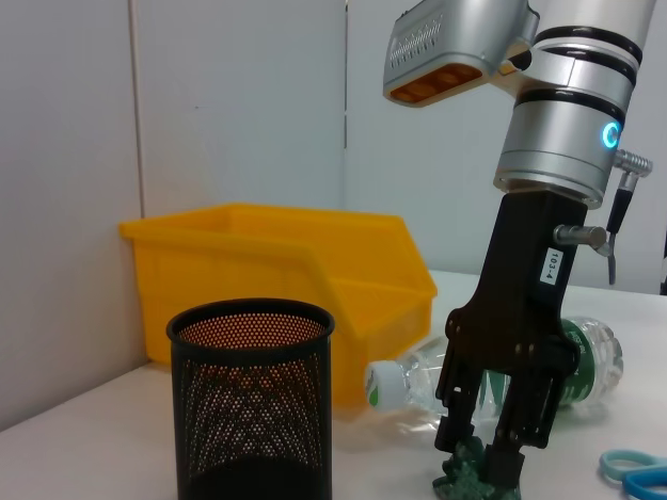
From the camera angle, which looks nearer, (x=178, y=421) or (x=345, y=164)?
(x=178, y=421)

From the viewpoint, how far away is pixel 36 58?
438 millimetres

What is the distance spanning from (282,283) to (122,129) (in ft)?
0.608

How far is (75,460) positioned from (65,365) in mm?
104

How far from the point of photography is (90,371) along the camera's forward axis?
0.507 m

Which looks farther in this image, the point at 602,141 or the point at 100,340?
the point at 100,340

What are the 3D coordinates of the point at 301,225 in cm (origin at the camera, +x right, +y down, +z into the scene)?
(-2.9, -2.3, 59.5)

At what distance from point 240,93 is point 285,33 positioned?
11.4cm

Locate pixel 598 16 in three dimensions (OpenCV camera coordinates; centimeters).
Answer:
(12.3, -10.9, 30.7)

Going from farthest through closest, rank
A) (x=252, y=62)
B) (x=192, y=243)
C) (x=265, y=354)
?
(x=252, y=62) → (x=192, y=243) → (x=265, y=354)

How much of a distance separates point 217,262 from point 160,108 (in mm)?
158

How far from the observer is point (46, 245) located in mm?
460

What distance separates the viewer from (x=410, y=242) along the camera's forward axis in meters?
0.539

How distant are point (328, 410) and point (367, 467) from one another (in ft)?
0.265

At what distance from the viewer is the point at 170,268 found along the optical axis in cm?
51.1

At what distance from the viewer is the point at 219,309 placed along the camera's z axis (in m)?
0.356

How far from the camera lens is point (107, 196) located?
1.661 feet

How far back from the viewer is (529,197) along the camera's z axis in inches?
12.62

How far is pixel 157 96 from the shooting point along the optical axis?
1.795ft

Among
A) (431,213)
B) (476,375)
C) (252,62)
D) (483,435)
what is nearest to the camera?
(476,375)

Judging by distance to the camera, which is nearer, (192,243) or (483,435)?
(483,435)

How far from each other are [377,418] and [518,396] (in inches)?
6.08

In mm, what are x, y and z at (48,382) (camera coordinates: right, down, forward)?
(-206, 96, 473)
